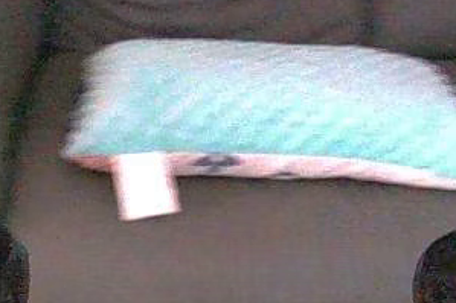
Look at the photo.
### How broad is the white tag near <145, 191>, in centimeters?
5 centimeters

